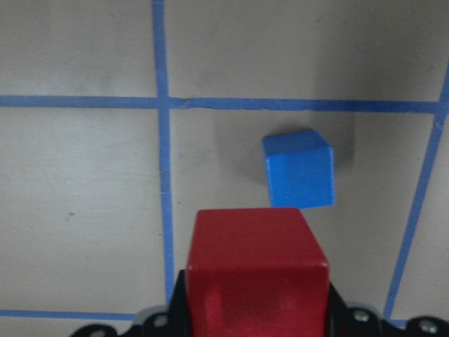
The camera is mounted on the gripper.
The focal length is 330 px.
[request] How wide does the blue block located at [298, 157] measure?
[reply] 1.9 inches wide.
